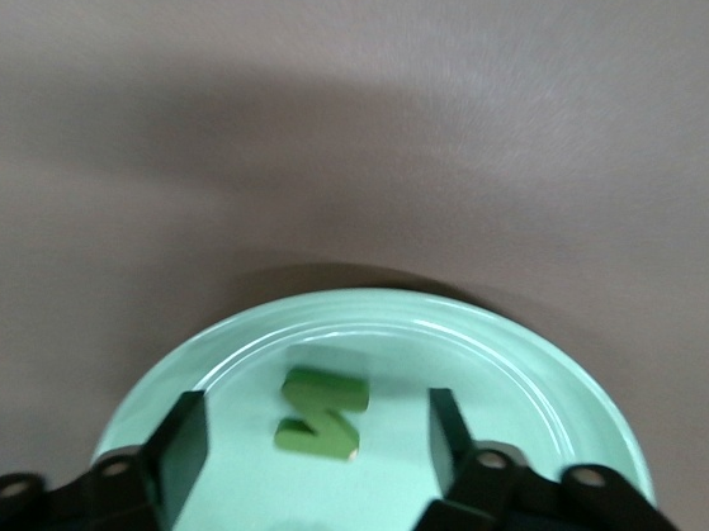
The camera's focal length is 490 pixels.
> Project the fingertip-to-green plate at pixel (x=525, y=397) vector onto the approach axis: how long is it? Tell me briefly.
The green plate is 0.009 metres ahead.
> is the gripper right of the green plate
Reply YES or NO.
NO
